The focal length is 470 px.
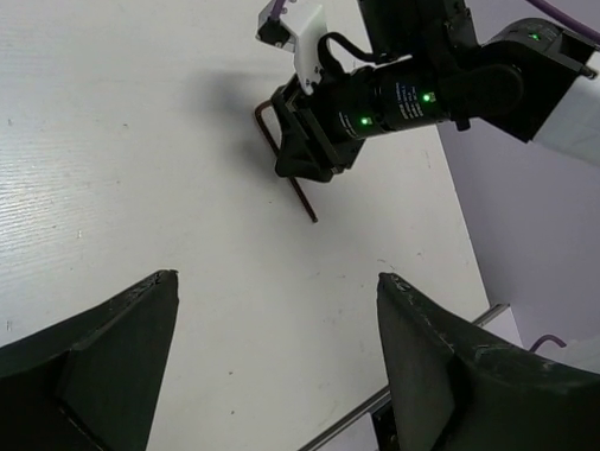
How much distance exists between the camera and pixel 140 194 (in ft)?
1.330

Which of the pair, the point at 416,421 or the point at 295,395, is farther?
the point at 295,395

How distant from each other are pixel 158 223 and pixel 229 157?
109 millimetres

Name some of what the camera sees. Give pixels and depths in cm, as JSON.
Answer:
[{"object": "hex key", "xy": [304, 199], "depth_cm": 53.1}]

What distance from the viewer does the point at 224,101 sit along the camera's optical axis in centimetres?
48.6

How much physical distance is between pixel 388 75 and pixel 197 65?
20.7cm

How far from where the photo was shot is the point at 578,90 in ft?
0.981

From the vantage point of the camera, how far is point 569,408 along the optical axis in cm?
4.6

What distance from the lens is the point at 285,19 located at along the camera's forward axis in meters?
0.379

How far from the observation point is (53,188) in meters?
0.359

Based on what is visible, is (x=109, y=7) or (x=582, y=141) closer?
(x=582, y=141)

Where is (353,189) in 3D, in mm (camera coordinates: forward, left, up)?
(594, -68, 46)

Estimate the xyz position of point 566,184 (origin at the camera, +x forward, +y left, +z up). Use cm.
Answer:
(70.1, -40.0, 6.1)

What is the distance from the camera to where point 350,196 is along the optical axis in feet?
1.929

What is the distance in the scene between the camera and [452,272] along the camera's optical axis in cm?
70.7

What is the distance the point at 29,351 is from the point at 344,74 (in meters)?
0.369

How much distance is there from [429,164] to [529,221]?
0.620 feet

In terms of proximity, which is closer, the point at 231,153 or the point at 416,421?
the point at 416,421
